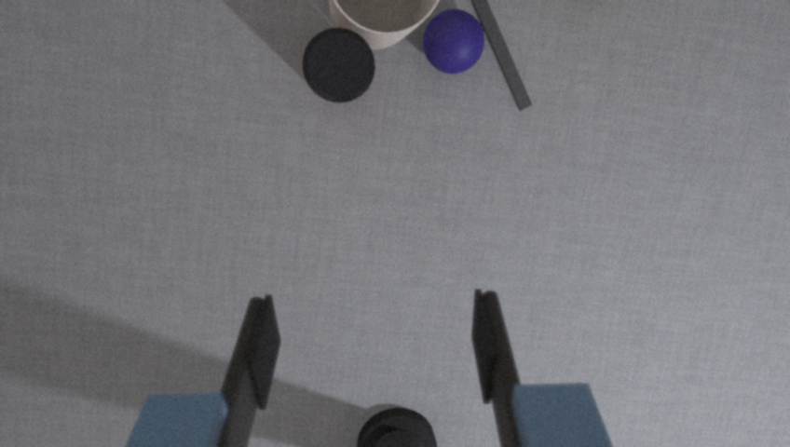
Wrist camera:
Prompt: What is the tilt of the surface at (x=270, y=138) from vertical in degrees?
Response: Roughly 90°.

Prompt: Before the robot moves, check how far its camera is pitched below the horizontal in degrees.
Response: Roughly 76°.

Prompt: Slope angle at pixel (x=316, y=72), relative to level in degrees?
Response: Roughly 0°.

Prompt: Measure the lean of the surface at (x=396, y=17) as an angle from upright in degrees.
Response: Roughly 90°.

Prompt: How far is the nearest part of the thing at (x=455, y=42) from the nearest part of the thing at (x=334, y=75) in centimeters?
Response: Roughly 6 centimetres.

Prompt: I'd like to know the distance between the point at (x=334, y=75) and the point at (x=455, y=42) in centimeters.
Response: Roughly 13 centimetres.

